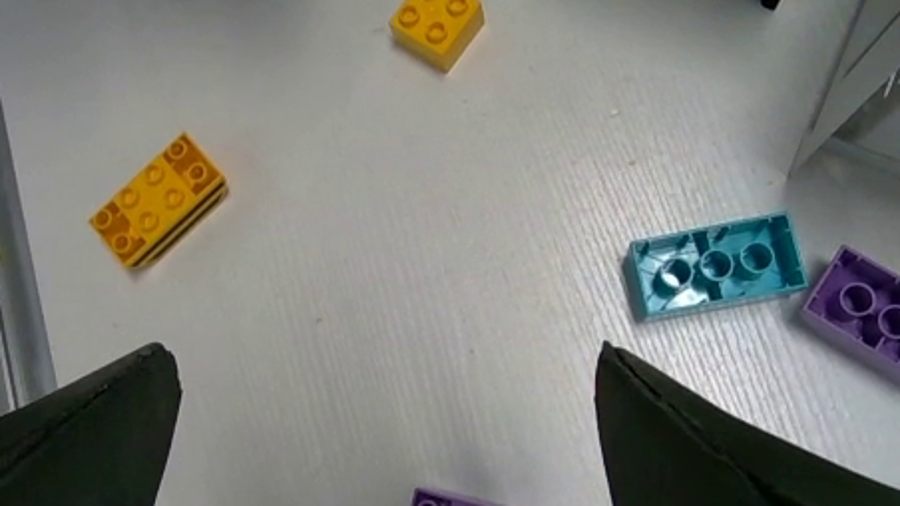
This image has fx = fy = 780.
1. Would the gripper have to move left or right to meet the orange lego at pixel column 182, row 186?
Left
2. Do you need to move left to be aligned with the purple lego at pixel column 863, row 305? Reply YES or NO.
NO
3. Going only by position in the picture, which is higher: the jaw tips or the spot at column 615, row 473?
The jaw tips
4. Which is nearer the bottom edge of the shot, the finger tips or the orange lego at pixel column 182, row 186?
The finger tips
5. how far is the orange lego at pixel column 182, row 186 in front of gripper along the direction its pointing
18.2 centimetres
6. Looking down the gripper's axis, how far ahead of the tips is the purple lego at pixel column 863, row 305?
10.4 centimetres
